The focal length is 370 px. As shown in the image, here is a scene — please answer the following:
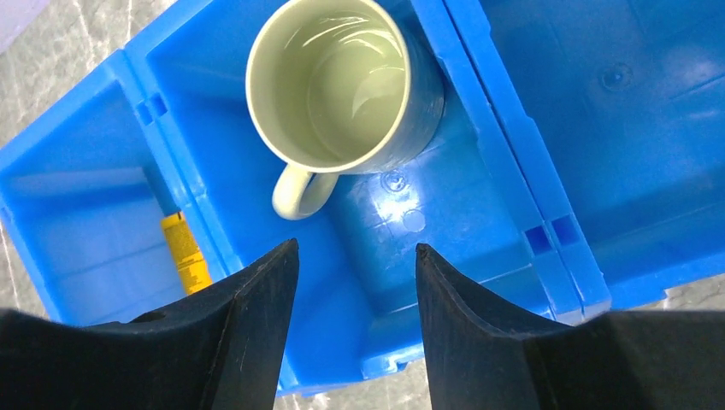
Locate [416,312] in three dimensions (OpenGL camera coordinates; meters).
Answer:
(0.036, -0.081, -0.277)

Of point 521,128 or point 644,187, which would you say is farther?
point 644,187

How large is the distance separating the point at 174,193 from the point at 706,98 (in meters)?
0.30

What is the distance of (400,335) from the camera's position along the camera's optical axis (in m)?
0.25

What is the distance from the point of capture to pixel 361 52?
0.845 ft

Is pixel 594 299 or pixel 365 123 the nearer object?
pixel 594 299

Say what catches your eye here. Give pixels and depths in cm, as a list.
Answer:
- pale mug (342, 85): 27.0 cm

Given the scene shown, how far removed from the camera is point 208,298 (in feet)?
0.29

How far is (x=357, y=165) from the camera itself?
18.9 cm

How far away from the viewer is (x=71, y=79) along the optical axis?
1.178 feet

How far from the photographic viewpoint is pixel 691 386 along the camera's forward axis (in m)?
0.03

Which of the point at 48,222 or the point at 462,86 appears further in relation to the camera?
the point at 48,222

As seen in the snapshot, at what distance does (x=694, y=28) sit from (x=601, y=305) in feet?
0.59

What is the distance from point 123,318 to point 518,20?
1.147ft

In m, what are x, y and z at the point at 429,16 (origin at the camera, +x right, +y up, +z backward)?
(0.024, 0.074, -0.147)

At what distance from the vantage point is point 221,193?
20.3 centimetres

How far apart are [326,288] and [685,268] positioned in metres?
0.20

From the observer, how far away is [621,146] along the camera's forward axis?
22.9 cm
